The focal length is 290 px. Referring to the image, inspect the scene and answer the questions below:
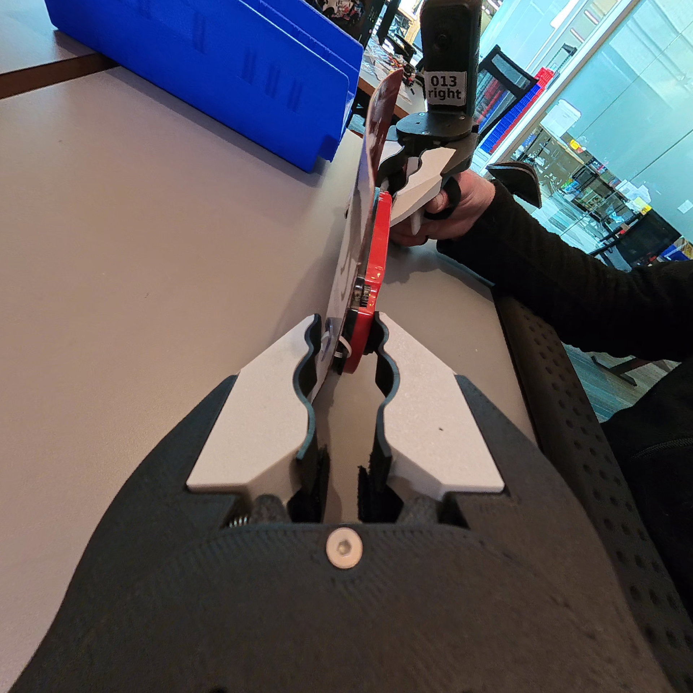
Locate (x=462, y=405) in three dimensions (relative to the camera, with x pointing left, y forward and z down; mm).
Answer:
(-33, 82, 17)

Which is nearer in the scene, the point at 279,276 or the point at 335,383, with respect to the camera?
the point at 335,383

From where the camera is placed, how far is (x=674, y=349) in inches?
14.55

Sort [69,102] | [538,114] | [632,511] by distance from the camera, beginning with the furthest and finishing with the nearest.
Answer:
[538,114], [632,511], [69,102]

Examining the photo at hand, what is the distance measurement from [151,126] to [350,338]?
0.980 feet

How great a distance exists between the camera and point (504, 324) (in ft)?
1.249

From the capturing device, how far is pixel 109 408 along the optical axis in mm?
141

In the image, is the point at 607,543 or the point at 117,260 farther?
the point at 607,543

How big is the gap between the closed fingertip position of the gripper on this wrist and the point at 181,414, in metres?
0.102

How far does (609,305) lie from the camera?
15.01 inches

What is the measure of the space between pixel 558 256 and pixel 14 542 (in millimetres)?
511

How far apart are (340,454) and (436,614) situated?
146 mm

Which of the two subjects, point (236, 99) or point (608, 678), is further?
point (236, 99)

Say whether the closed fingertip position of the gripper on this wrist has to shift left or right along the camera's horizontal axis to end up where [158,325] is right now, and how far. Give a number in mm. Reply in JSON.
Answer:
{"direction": "left", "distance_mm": 112}

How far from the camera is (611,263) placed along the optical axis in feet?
8.542

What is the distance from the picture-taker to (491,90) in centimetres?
190.4

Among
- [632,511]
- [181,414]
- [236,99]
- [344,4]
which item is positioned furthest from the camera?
[344,4]

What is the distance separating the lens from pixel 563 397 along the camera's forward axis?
1.025 ft

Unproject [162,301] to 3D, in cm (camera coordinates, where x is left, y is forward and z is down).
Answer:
(11.5, 18.3, -2.8)

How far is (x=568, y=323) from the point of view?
398mm

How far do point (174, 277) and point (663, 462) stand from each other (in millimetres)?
447

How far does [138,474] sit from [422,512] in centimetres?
6.2

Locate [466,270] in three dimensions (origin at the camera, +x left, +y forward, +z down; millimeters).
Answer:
(-175, 424, -111)

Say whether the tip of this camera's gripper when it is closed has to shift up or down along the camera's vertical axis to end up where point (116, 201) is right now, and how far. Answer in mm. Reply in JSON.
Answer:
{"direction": "up", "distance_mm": 87}

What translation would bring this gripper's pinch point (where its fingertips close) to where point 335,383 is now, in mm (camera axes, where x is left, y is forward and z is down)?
(8, 60, 42)

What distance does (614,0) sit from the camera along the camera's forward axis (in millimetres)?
3166

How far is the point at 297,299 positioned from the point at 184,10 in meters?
0.275
